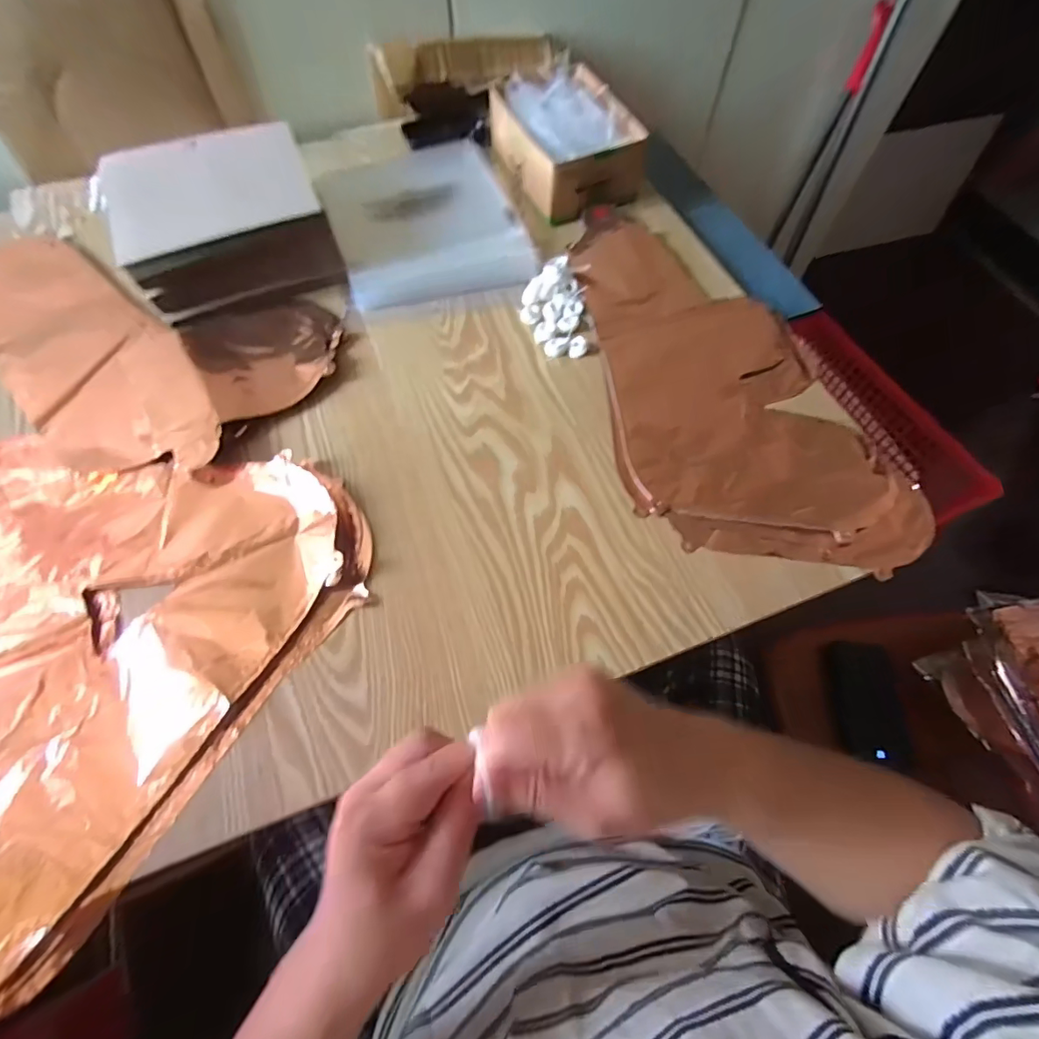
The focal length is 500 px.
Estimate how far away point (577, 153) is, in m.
0.57
